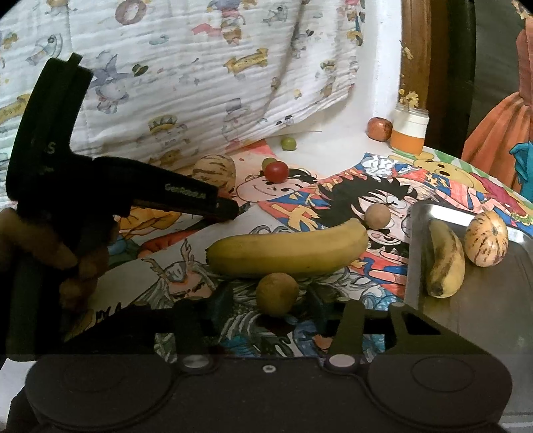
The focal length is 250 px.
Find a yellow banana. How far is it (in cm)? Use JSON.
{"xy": [286, 252], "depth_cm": 16.4}
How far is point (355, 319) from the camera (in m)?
0.078
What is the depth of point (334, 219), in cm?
25.2
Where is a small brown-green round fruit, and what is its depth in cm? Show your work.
Position in the image: (277, 293)
Endpoints: (269, 315), (284, 273)
Apparent size = √((284 − 269)² + (315 − 273)²) = 45 px
True size ≈ 2.8 cm
Depth = focal length × true size / apparent size = 250 × 2.8 / 45 = 15.6 cm
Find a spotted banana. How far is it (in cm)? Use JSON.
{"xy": [445, 260], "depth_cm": 15.9}
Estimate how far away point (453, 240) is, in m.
0.174
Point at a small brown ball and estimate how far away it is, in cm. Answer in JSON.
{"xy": [376, 216], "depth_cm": 22.8}
